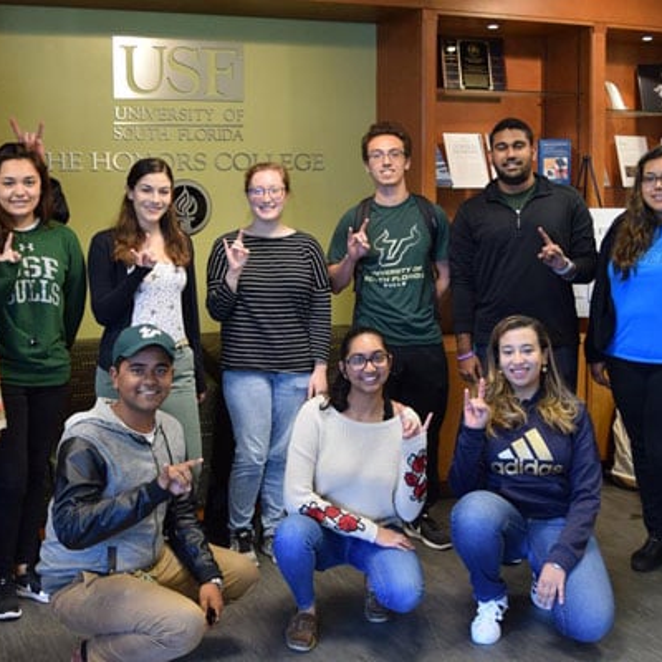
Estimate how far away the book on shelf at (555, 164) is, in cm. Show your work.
Endpoints: (557, 138), (557, 183)
True span ≈ 22.0 cm
Span in pixels = 183 − 138 = 45 px
Focal length ≈ 1050 px
Distance = focal length × true span / span in pixels = 1050 × 22.0 / 45 = 513.3 cm
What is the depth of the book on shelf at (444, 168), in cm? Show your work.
Endpoints: (438, 143), (446, 188)
True span ≈ 21.7 cm
Span in pixels = √((446 − 438)² + (188 − 143)²) = 46 px
Distance = focal length × true span / span in pixels = 1050 × 21.7 / 46 = 495.3 cm
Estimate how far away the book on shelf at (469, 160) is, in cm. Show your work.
Endpoints: (466, 132), (466, 189)
True span ≈ 27.2 cm
Span in pixels = 189 − 132 = 57 px
Distance = focal length × true span / span in pixels = 1050 × 27.2 / 57 = 501.1 cm
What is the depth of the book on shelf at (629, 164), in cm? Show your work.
Endpoints: (623, 135), (630, 188)
True span ≈ 27.3 cm
Span in pixels = √((630 − 623)² + (188 − 135)²) = 53 px
Distance = focal length × true span / span in pixels = 1050 × 27.3 / 53 = 540.8 cm
